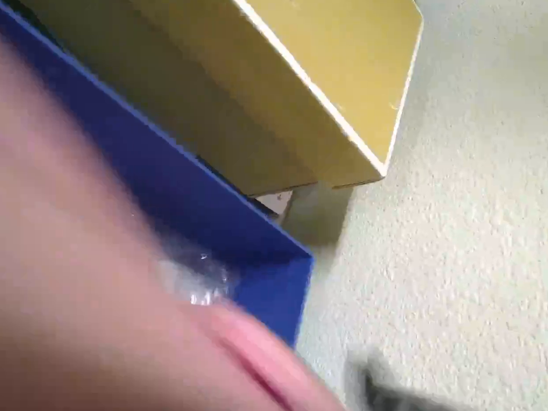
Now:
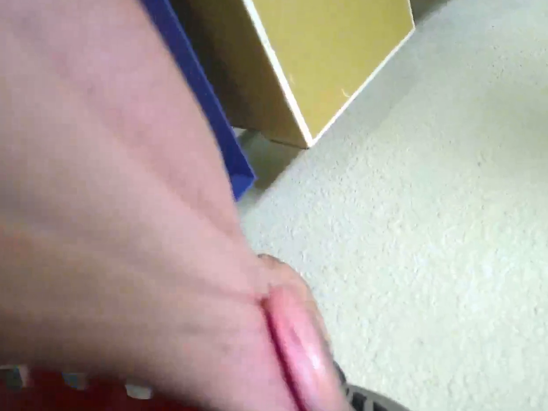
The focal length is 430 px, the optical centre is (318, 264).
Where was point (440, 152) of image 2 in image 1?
[502, 128]
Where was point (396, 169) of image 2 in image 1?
[465, 164]
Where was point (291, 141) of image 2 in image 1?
[359, 178]
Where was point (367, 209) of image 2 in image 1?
[457, 216]
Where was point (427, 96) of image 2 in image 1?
[455, 82]
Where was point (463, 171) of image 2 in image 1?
[539, 136]
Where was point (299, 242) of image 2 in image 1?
[401, 280]
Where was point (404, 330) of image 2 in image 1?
out of view
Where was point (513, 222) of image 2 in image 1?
out of view
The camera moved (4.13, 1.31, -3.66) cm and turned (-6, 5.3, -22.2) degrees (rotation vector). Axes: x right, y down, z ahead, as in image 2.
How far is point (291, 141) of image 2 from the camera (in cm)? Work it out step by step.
Match in image 1: (359, 178)
Lens distortion: small
With the camera's turn undone = (359, 178) rotated by (6, -5.3, 22.2) degrees = (359, 147)
Parallax in x = 359 - 291 = 68 px
Pixels from centre = 359 - 318 = 41 px
Depth = (focal length * move right - pixels from centre * move ahead) / parallax = (430 * 4.13 - 41 * (-3.66)) / 68 = (1775.9 - (-150.06)) / 68 = 1925.96 / 68 = 28.3 cm
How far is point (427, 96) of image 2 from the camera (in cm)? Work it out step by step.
Match in image 1: (455, 82)
Lens distortion: too large to triangulate
Depth by eye ~ 39.1 cm
